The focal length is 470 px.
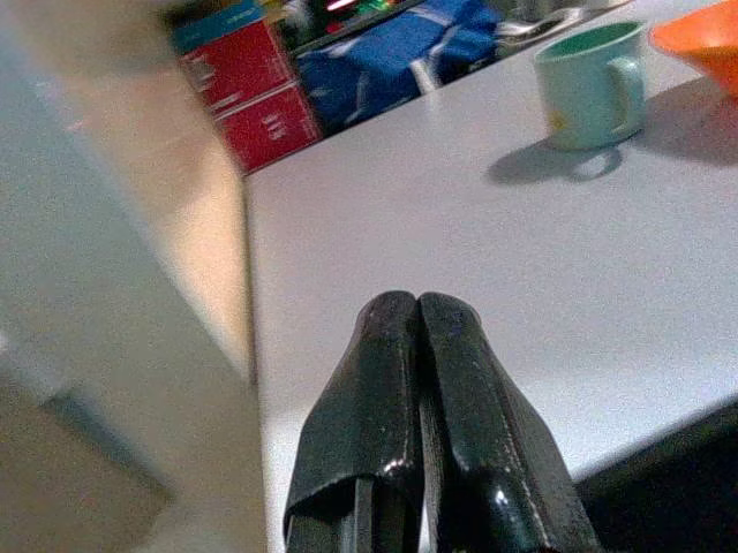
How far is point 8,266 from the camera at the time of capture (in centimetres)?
22.3

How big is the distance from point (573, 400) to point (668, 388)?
0.036 meters

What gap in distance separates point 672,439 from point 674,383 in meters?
0.027

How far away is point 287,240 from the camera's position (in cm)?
47.2

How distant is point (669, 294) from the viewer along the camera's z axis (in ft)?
0.748

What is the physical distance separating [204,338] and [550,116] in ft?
1.098

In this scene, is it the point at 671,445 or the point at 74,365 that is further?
the point at 74,365

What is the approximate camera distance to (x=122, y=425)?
0.281 metres

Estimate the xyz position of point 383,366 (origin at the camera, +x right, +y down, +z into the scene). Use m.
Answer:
(0.002, 0.014, 0.069)

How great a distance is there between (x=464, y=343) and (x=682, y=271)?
0.717 ft

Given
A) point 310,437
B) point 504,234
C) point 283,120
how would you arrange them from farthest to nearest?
1. point 283,120
2. point 504,234
3. point 310,437

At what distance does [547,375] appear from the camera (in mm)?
213

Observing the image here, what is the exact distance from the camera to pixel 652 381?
7.52 inches

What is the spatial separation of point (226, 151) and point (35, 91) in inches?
22.10

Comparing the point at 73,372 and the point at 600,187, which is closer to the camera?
the point at 73,372

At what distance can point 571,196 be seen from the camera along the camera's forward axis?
0.339 metres

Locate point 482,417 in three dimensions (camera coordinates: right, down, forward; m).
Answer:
(0.014, 0.019, 0.061)

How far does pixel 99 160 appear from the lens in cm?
22.8

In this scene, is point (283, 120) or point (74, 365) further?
point (283, 120)

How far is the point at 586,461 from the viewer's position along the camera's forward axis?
0.174 m

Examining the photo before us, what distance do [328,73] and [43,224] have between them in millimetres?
665

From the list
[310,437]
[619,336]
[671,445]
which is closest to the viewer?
[310,437]

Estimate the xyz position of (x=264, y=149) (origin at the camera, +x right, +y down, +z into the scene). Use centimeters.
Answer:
(-18.4, -21.5, 79.7)
